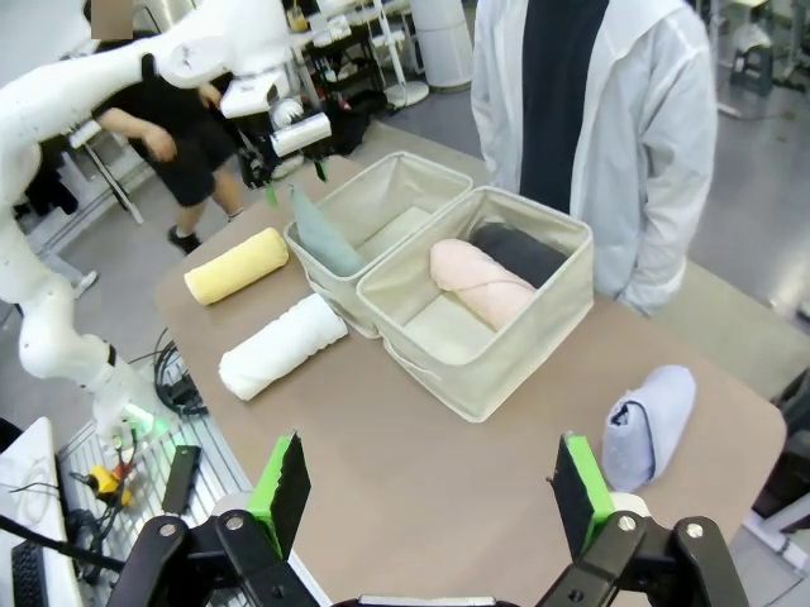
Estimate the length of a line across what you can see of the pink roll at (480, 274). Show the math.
Physical span: about 7.4 cm
Edge pixels: (462, 298), (492, 259)
Span in pixels = sqrt((492 - 462)^2 + (298 - 259)^2) = 49 px
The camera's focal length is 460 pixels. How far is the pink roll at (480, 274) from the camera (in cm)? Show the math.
Depth = focal length * physical span / span in pixels = 460 * 7.4 / 49 = 69.5 cm
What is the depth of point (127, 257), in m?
2.938
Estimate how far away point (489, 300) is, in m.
0.643
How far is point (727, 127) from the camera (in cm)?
223.8
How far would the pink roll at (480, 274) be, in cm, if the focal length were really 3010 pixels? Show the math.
Depth = focal length * physical span / span in pixels = 3010 * 7.4 / 49 = 454.6 cm
